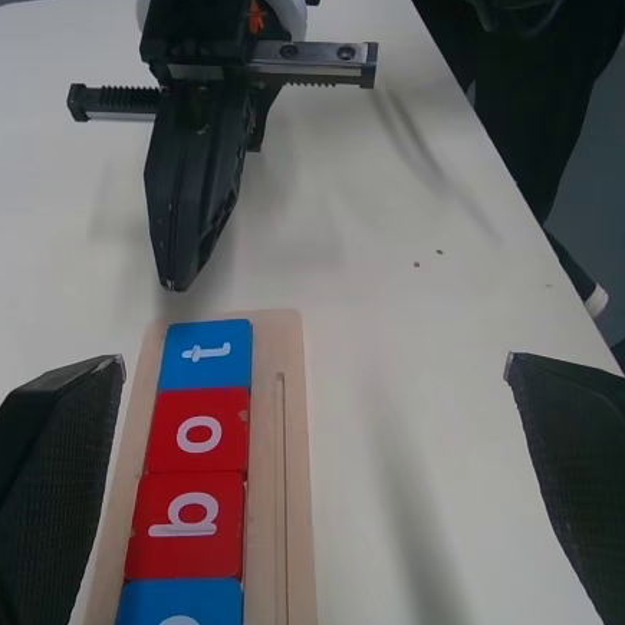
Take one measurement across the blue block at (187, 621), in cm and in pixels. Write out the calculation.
True size ≈ 3.3 cm
Opposite edges: (117, 621), (242, 621)
Apparent size = 242 − 117 = 125 px
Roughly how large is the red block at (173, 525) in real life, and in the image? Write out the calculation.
True size ≈ 3.2 cm
Opposite edges: (132, 526), (242, 524)
Apparent size = √((242 − 132)² + (526 − 524)²) = 110 px
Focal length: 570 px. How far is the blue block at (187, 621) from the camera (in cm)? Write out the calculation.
Distance from the camera = focal length × true size ÷ apparent size = 570 × 3.3 ÷ 125 = 15.0 cm
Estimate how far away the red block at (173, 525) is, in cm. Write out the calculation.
Distance from the camera = focal length × true size ÷ apparent size = 570 × 3.2 ÷ 110 = 16.6 cm
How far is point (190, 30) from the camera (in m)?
0.19
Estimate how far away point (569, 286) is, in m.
0.23
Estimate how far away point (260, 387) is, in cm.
20.0
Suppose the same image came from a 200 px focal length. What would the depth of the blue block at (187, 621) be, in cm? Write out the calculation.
Distance from the camera = focal length × true size ÷ apparent size = 200 × 3.3 ÷ 125 = 5.3 cm
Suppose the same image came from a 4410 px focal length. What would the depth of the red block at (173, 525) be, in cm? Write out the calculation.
Distance from the camera = focal length × true size ÷ apparent size = 4410 × 3.2 ÷ 110 = 128.3 cm
